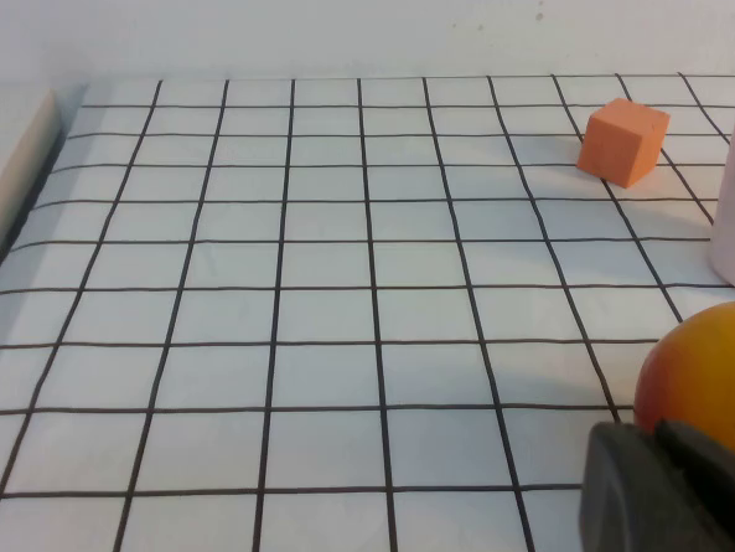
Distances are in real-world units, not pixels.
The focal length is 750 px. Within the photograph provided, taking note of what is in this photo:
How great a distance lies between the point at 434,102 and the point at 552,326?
0.247 meters

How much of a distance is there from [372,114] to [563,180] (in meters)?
0.147

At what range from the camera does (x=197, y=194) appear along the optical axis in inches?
18.08

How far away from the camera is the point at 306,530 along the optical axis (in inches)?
11.19

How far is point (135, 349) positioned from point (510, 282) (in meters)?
0.193

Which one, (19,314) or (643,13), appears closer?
(19,314)

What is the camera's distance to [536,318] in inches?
14.93

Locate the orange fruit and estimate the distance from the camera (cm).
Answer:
(704, 376), 24.8 cm

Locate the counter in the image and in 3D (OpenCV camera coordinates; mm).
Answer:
[334,315], at (-17, 20, 377)

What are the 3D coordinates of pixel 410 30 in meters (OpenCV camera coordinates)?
(0.032, -0.183, 0.567)

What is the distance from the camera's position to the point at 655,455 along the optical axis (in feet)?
0.328

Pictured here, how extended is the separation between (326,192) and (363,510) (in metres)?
0.225

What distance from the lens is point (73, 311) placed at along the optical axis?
1.228ft

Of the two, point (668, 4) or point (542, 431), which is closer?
point (542, 431)

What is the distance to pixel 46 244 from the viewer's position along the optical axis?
0.416 meters

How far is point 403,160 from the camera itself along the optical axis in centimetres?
49.7

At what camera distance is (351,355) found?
1.169ft

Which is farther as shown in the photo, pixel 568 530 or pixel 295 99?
pixel 295 99

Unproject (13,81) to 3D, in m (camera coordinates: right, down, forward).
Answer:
(-0.267, -0.147, 0.572)
